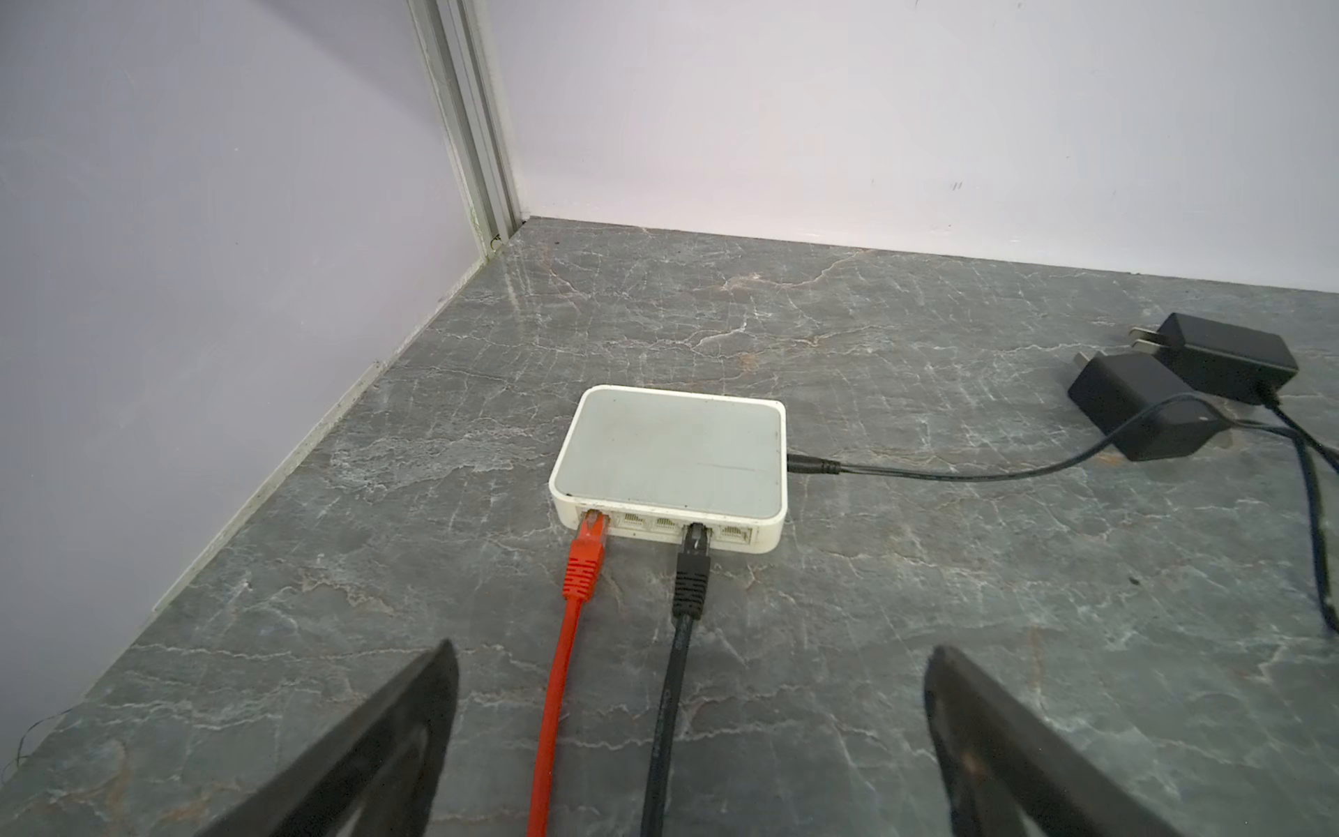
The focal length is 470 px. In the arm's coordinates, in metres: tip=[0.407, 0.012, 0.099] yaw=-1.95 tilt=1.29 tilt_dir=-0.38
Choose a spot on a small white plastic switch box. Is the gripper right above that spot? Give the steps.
Small white plastic switch box: at (667, 460)
Where the gripper would land: (675, 790)
Error right in the image ≈ -0.003 m
Error up in the image ≈ 0.110 m
Image right, in the arm's axes = (cos(yaw), sin(yaw)) = (cos(-1.95), sin(-1.95)) = (-0.370, -0.929)
Image up, in the arm's axes = (-sin(yaw), cos(yaw)) = (0.929, -0.370)
Move = error right · image right + error up · image up = -0.003 · (-0.370, -0.929) + 0.110 · (0.929, -0.370) = (0.103, -0.038) m
Target = tip + move = (0.407, 0.012) + (0.103, -0.038) = (0.510, -0.026) m
Length of the move = √(0.103² + (-0.038)²) = 0.110 m
Lined up (within 0.02 m)? 0.110 ≥ 0.02, so no
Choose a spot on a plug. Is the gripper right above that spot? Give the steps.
Plug: at (1123, 381)
Where the gripper would land: (675, 790)
Error right in the image ≈ 0.230 m
Error up in the image ≈ 0.149 m
Image right, in the arm's axes = (cos(yaw), sin(yaw)) = (cos(-1.95), sin(-1.95)) = (-0.370, -0.929)
Image up, in the arm's axes = (-sin(yaw), cos(yaw)) = (0.929, -0.370)
Move = error right · image right + error up · image up = 0.230 · (-0.370, -0.929) + 0.149 · (0.929, -0.370) = (0.053, -0.269) m
Target = tip + move = (0.407, 0.012) + (0.053, -0.269) = (0.460, -0.257) m
Length of the move = √(0.053² + (-0.269)²) = 0.274 m
Lined up (within 0.02 m)? 0.274 ≥ 0.02, so no
